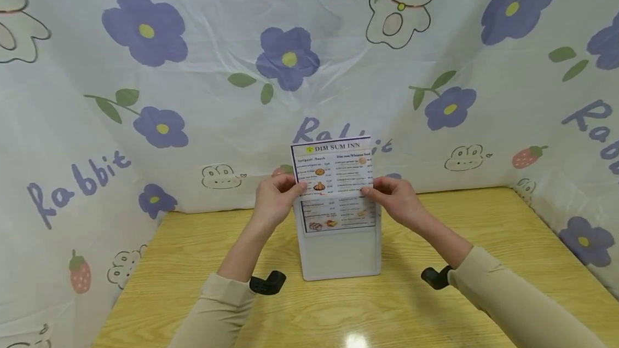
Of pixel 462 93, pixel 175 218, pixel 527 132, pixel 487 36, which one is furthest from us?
pixel 175 218

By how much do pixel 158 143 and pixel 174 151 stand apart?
3.7 cm

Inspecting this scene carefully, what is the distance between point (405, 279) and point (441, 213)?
0.241 m

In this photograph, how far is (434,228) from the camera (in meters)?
0.393

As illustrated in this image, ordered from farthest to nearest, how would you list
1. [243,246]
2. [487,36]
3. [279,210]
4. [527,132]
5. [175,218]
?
[175,218] > [527,132] > [487,36] > [279,210] > [243,246]

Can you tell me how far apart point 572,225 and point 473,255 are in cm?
42.5

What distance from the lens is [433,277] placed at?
403 millimetres

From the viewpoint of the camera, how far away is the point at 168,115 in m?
0.560

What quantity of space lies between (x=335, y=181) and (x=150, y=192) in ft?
1.666

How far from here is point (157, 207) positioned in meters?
0.752

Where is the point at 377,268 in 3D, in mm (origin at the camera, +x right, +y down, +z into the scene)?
(145, 222, 554)

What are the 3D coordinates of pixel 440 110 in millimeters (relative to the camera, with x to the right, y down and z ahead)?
(285, -153, 573)

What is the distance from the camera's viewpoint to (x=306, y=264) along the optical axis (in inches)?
21.50

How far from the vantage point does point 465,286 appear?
0.349 metres

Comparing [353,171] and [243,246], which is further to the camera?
[353,171]

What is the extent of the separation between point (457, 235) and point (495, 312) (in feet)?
0.368

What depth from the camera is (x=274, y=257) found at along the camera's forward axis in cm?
62.2

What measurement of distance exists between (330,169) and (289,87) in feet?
0.657

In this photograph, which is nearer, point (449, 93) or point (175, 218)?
point (449, 93)

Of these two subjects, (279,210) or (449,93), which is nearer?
(279,210)

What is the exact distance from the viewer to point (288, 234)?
26.58 inches

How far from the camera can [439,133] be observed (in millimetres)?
616

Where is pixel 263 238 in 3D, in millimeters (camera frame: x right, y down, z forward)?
(-69, 108, 405)
